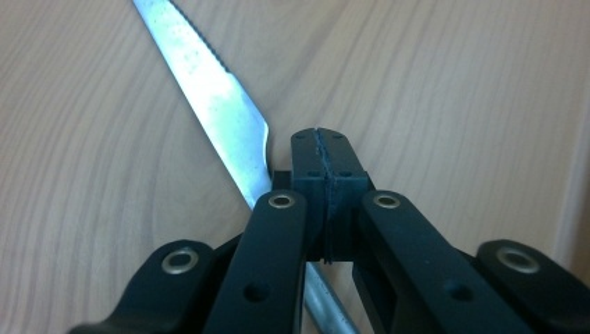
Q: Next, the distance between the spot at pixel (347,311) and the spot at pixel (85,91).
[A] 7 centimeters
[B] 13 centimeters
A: [B]
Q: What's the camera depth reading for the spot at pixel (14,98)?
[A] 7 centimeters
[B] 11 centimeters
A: [B]
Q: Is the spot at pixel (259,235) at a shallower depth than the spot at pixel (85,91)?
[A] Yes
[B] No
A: [A]
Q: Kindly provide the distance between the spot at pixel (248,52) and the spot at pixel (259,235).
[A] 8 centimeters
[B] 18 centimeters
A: [A]
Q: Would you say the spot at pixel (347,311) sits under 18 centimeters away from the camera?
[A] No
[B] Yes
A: [B]
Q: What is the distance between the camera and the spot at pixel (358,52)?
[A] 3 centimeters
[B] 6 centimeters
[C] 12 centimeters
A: [C]
